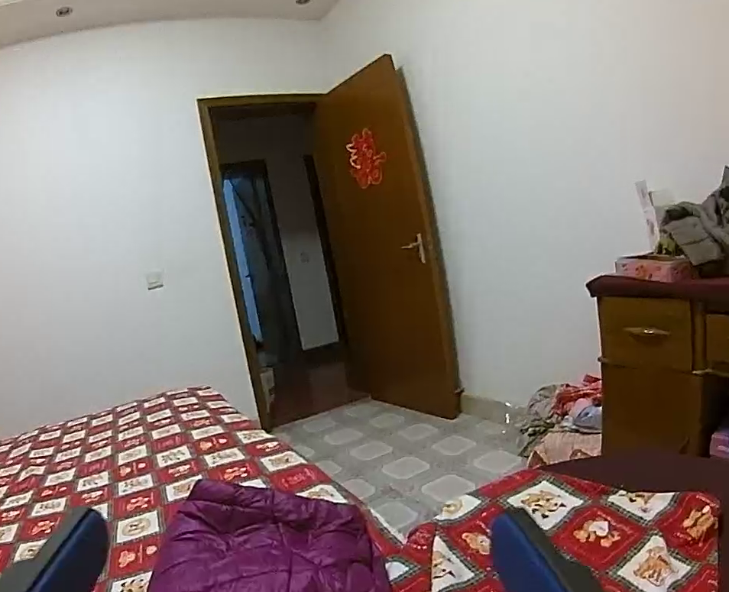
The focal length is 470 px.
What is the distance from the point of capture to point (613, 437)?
3.628ft

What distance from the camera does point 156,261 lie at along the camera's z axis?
7.342 feet

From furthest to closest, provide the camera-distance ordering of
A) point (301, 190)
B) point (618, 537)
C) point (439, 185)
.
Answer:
point (301, 190) > point (439, 185) > point (618, 537)

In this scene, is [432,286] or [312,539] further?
[432,286]

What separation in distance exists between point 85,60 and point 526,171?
2.38 metres

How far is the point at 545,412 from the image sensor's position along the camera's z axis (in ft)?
6.19

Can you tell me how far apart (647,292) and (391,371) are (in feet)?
6.60

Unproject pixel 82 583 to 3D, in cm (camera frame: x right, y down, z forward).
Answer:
(-6.9, 7.0, 8.4)

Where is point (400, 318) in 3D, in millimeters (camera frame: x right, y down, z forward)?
(208, 124, 2685)

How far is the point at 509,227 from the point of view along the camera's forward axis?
1.99 meters

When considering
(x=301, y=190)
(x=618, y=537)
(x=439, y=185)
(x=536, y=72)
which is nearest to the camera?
(x=618, y=537)

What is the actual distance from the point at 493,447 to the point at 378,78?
198.7cm

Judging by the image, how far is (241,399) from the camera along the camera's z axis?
7.922 ft

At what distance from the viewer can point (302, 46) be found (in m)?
2.86

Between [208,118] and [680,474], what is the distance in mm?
2679

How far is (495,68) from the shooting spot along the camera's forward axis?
1.81m

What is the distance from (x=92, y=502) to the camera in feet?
2.47

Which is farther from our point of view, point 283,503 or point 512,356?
point 512,356

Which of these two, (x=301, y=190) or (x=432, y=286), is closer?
(x=432, y=286)

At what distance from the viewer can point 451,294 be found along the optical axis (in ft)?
7.93

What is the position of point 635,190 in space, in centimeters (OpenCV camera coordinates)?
(94.3, -39.9, 141.2)

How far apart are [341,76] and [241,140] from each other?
30.19 inches

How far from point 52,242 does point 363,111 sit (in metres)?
1.81
